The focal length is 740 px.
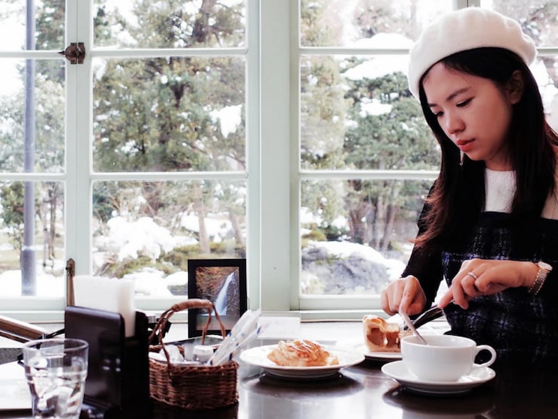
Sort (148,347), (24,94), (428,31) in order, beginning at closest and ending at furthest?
(148,347), (428,31), (24,94)

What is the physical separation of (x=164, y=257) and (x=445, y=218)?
3.73 feet

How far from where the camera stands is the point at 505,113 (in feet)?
5.36

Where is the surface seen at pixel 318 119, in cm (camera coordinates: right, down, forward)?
(13, -32, 260)

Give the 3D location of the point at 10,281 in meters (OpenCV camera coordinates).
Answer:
(-0.95, 0.26, 2.52)

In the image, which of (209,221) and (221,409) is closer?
(221,409)

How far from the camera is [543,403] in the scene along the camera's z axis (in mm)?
1177

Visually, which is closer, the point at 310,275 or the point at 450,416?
the point at 450,416

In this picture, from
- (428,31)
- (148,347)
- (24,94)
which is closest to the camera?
(148,347)

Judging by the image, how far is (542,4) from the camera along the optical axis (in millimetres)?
2670

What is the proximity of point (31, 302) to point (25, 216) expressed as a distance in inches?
11.9

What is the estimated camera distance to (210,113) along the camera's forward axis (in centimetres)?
258

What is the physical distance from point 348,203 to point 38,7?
130cm

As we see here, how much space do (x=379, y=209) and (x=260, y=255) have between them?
450mm

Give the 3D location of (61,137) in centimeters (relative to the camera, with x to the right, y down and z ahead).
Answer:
(-77, -26, 254)

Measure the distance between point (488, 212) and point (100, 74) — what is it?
146 cm

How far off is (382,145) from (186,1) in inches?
33.7

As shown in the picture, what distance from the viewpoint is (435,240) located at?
1.77m

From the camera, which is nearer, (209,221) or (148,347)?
(148,347)

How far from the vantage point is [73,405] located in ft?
3.27

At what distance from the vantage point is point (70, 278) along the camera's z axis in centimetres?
159

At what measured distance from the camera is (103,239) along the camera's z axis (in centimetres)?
255

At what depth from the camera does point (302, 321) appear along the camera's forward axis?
8.37 ft
